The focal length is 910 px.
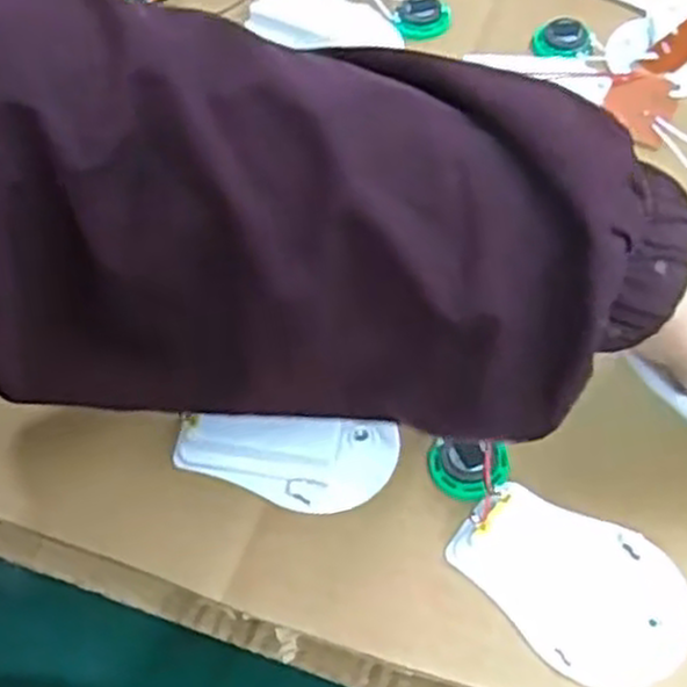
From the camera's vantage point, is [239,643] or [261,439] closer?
[261,439]

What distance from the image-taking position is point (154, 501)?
0.34 meters

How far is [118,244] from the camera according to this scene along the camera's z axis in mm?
213

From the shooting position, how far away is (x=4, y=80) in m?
0.19

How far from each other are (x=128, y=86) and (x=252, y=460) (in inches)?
6.51

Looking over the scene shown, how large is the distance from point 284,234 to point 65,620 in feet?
0.81

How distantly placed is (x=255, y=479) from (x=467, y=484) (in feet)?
0.25

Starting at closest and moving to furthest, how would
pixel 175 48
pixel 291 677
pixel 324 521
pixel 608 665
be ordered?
pixel 175 48
pixel 608 665
pixel 324 521
pixel 291 677

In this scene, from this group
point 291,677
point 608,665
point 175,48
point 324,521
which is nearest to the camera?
point 175,48

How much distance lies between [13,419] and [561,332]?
23.0 centimetres

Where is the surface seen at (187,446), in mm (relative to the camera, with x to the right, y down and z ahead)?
(-57, 38, 335)

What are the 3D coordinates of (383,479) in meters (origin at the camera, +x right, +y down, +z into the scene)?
(0.015, 0.050, 0.329)

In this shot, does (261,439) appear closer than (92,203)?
No

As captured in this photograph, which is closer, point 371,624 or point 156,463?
point 371,624

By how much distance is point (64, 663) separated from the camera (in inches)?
14.78

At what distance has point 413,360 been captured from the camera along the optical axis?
240 millimetres

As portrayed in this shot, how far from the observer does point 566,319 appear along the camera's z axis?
0.21 meters

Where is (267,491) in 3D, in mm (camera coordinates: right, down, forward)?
(-27, 54, 329)

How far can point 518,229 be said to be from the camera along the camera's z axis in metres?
0.21

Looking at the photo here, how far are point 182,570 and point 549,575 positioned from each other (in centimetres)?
12.7

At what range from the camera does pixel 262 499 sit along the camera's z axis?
33.0 cm

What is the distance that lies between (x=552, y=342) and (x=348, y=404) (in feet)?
0.27

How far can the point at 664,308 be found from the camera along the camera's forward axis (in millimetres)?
214
